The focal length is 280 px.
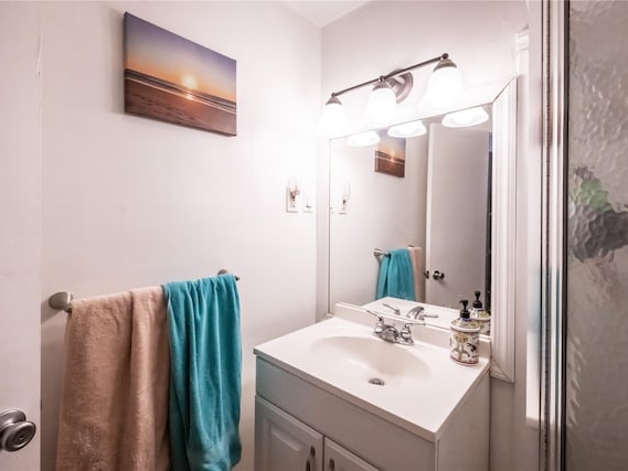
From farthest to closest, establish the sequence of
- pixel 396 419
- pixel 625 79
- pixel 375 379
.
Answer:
pixel 375 379 > pixel 396 419 > pixel 625 79

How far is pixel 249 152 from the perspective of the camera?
3.93 ft

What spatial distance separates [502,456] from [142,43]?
1799 millimetres

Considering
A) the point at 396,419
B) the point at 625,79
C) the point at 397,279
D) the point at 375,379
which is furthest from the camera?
the point at 397,279

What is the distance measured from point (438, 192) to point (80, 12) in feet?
4.25

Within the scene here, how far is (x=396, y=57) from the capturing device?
47.9 inches

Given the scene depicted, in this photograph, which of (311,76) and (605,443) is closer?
(605,443)

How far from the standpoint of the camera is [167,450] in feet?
2.87

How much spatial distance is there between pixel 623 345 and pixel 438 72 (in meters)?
0.93

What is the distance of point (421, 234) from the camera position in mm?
1198

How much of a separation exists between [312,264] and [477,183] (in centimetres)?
84

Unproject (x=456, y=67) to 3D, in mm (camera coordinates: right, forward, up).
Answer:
(514, 1015, 604)

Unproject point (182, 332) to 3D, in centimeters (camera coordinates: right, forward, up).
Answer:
(-40, 88, -30)

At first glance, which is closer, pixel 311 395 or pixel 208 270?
pixel 311 395

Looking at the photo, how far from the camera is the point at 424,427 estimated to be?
2.22 ft

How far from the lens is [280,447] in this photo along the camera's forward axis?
3.28 ft

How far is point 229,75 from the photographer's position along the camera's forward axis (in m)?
1.09

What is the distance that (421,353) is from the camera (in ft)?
3.47

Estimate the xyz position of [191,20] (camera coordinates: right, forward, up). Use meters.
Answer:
(-0.44, 1.01, 0.77)

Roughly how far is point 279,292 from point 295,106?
90 centimetres

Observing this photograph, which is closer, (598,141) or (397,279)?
(598,141)

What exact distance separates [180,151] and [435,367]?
1.15 m

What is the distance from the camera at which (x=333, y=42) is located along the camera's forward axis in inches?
56.5
